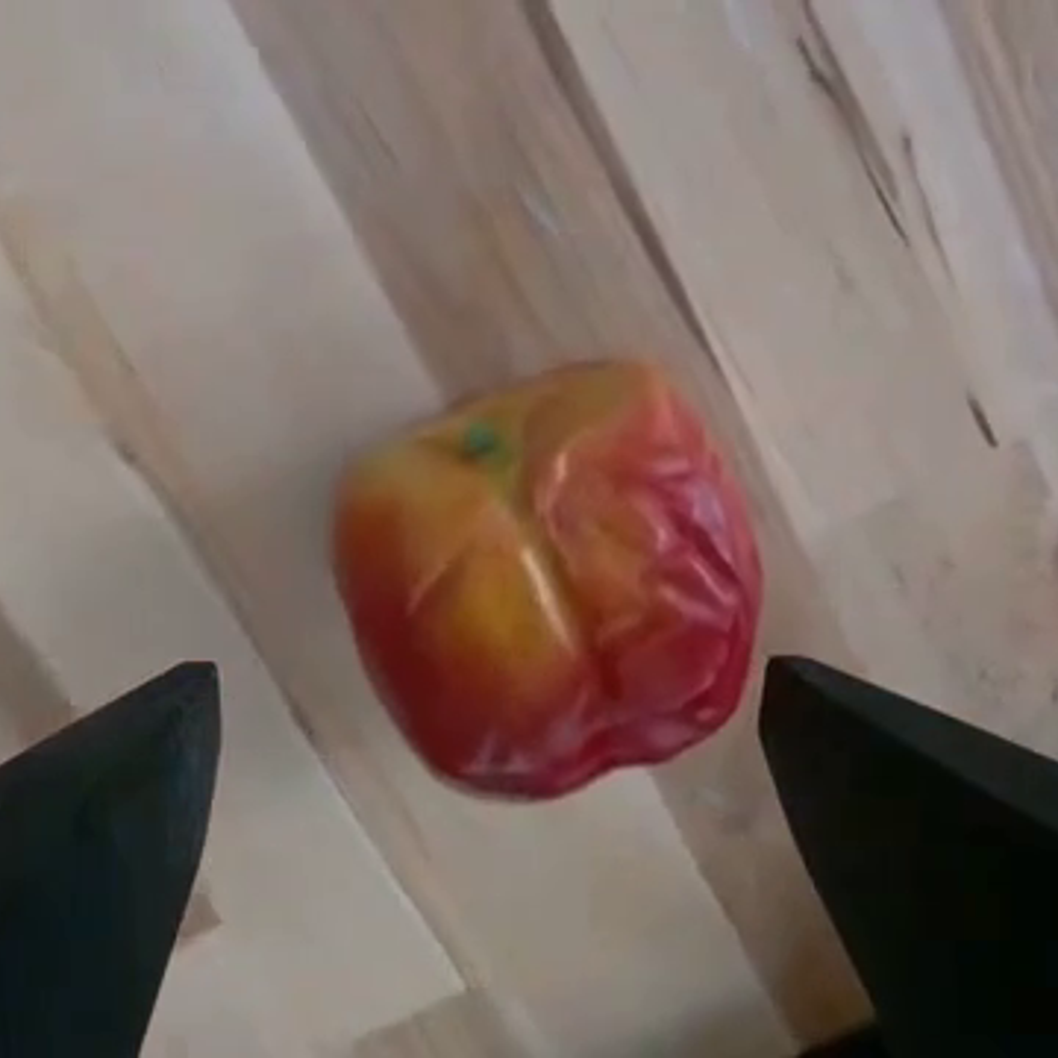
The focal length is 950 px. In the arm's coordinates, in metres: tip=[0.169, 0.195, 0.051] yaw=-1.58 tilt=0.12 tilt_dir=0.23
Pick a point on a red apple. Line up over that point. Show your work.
Red apple: at (551, 577)
Spot straight below the gripper: (507, 655)
Error right in the image ≈ 0.006 m
Error up in the image ≈ 0.010 m
Image right, in the arm's axes = (cos(yaw), sin(yaw)) = (cos(-1.58), sin(-1.58)) = (-0.009, -1.000)
Image up, in the arm's axes = (-sin(yaw), cos(yaw)) = (1.000, -0.009)
Move = error right × image right + error up × image up = 0.006 × (-0.009, -1.000) + 0.010 × (1.000, -0.009) = (0.010, -0.006) m
New position = tip + move = (0.169, 0.195) + (0.010, -0.006) = (0.179, 0.189) m
Length of the move = √(0.010² + (-0.006)²) = 0.012 m
Lined up already (within 0.02 m)? 0.012 < 0.02, so yes
